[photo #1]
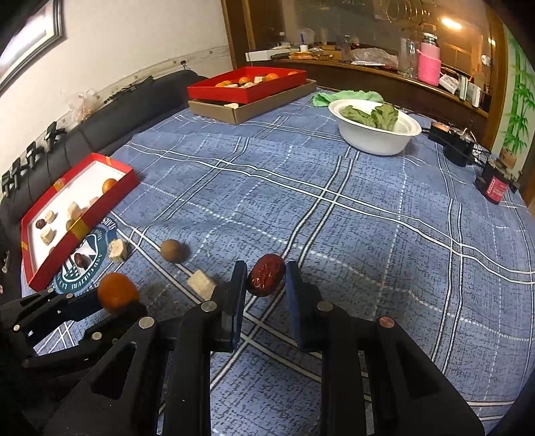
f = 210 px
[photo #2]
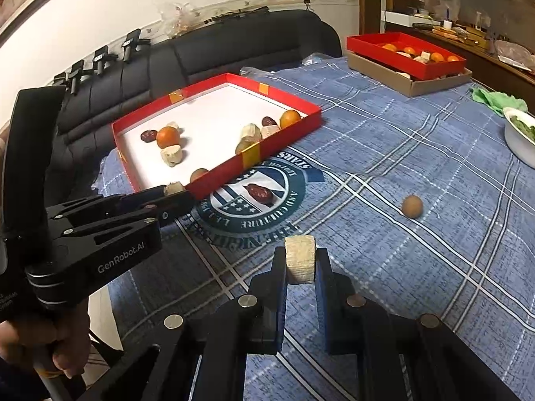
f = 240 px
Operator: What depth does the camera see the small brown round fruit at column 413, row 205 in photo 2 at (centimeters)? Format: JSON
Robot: {"result_cm": 20.9}
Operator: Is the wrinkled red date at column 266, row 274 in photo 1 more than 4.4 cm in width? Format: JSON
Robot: {"result": false}
